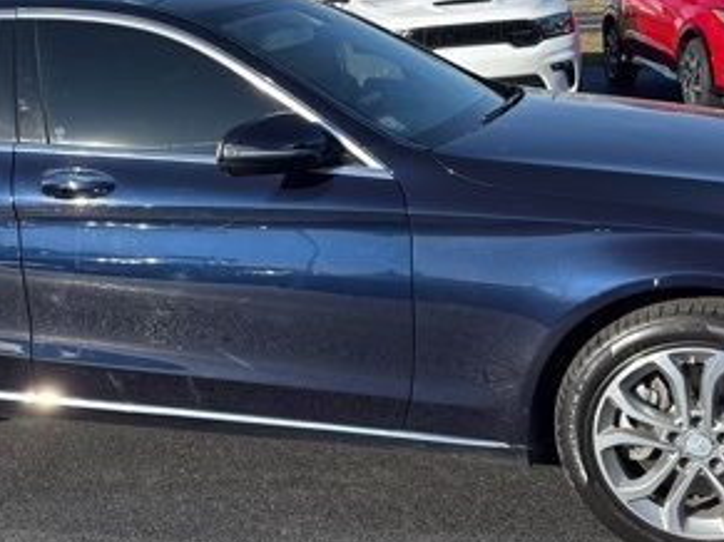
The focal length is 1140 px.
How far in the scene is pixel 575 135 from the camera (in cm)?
363

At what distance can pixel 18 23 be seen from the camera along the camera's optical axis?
3730 millimetres

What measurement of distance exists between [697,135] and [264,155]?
144 centimetres

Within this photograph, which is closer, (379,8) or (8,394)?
(8,394)

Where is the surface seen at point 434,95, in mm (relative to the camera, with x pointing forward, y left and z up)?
(3958, -251, 613)

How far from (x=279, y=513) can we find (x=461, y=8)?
20.3ft

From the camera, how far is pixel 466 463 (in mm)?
3953

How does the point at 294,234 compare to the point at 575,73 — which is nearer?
the point at 294,234

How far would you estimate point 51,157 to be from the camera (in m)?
3.55

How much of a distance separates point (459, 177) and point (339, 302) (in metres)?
0.49

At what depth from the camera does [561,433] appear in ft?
10.7

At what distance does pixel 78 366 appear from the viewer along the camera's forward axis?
360 centimetres

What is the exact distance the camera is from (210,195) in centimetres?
336

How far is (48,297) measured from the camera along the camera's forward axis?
11.7ft

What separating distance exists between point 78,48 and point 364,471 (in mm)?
1698

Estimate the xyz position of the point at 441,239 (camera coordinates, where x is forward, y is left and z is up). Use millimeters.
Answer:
(3216, -221, 90)

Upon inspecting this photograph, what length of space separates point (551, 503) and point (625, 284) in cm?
88

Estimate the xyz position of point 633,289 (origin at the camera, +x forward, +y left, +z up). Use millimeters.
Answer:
(3089, -717, -46)

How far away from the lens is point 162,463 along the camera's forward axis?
3980 millimetres

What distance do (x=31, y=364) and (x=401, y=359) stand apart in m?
1.23

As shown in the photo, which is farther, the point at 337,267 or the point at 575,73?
the point at 575,73
